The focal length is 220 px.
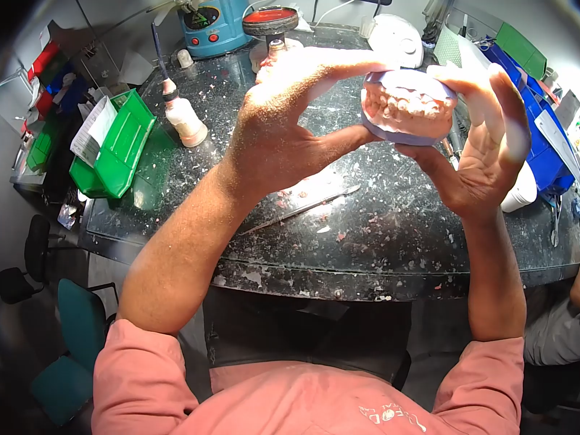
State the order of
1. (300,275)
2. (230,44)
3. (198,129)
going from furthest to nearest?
1. (230,44)
2. (198,129)
3. (300,275)

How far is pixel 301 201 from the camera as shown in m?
0.271

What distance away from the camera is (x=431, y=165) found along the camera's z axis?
13.2cm

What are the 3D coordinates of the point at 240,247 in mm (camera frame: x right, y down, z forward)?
(-59, 35, 259)

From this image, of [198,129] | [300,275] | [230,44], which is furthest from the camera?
[230,44]

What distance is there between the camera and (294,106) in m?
0.116

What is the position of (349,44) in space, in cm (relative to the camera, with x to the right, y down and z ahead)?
(12.2, -38.4, 37.0)

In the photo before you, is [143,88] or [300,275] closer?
[300,275]

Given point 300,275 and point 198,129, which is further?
point 198,129

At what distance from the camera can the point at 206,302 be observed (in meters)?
0.519

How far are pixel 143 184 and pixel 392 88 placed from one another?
353 mm

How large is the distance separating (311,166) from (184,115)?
0.216m

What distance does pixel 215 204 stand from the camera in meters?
0.179

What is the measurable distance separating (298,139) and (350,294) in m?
0.180

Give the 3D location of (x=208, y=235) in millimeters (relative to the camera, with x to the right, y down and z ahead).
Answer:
(-72, 15, 188)

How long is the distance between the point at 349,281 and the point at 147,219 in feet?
0.946

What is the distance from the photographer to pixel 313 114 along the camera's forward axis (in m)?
0.310

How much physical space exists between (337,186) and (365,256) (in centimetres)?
9.3

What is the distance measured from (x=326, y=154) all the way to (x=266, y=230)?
0.447 feet

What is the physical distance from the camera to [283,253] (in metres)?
0.254

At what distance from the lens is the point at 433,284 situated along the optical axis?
0.751 ft

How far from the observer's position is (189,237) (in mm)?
185
